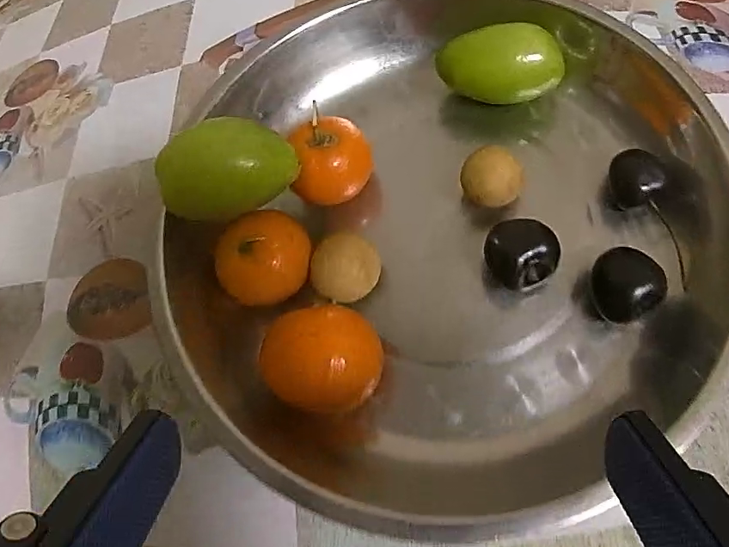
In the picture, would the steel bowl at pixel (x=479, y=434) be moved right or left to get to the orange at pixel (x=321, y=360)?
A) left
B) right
A)
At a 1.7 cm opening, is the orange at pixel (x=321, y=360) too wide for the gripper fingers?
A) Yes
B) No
A)
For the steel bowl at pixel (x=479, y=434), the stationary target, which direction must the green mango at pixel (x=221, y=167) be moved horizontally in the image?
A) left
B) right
B)
